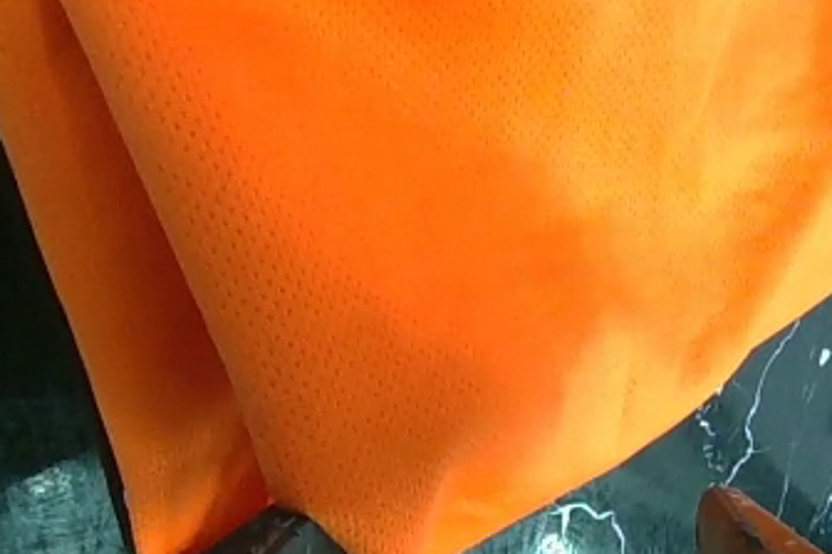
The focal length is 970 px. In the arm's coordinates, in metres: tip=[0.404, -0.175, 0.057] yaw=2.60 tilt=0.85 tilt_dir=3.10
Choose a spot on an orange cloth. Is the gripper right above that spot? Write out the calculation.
Orange cloth: pixel (442, 117)
Going straight down, the gripper lands at: (465, 477)
Gap right in the picture ≈ 0.008 m (as if seen from straight overhead; perspective puts the point's pixel left of the landing spot)
Gap up in the picture ≈ 0.055 m
Picture right, in the arm's axes = (cos(yaw), sin(yaw)) = (cos(2.60), sin(2.60)) = (-0.857, 0.516)
Picture up, in the arm's axes = (-sin(yaw), cos(yaw)) = (-0.516, -0.857)
Move = gap right × picture right + gap up × picture up = 0.008 × (-0.857, 0.516) + 0.055 × (-0.516, -0.857) = (-0.035, -0.043) m
Target = tip + move = (0.404, -0.175) + (-0.035, -0.043) = (0.369, -0.218) m
Distance to move = √((-0.035)² + (-0.043)²) = 0.055 m
Lined up (within 0.02 m)? 0.055 ≥ 0.02, so no
